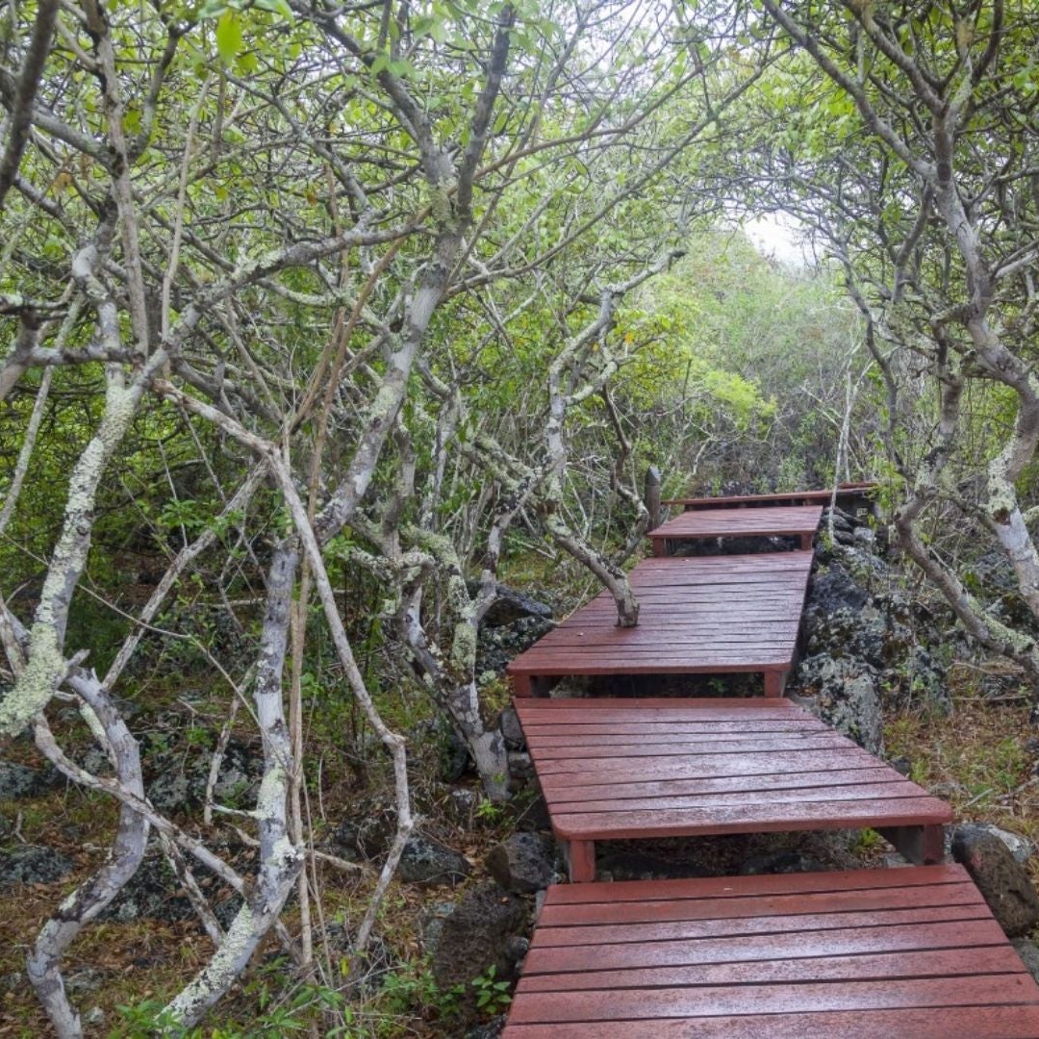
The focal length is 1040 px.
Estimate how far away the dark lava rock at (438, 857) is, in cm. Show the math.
Edge pixels: (398, 866), (471, 866)
True span ≈ 35.3 cm
Span in pixels = 471 - 398 = 73 px
Distance from the camera = focal length × true span / span in pixels = 1040 × 35.3 / 73 = 502.9 cm
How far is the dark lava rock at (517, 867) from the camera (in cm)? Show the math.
Edge pixels: (485, 862), (556, 862)
True span ≈ 32.4 cm
Span in pixels = 556 - 485 = 71 px
Distance from the camera = focal length × true span / span in pixels = 1040 × 32.4 / 71 = 474.6 cm
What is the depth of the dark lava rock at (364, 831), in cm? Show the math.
Edge pixels: (327, 835), (393, 834)
True span ≈ 32.8 cm
Span in pixels = √((393 - 327)² + (835 - 834)²) = 66 px
Distance from the camera = focal length × true span / span in pixels = 1040 × 32.8 / 66 = 516.8 cm
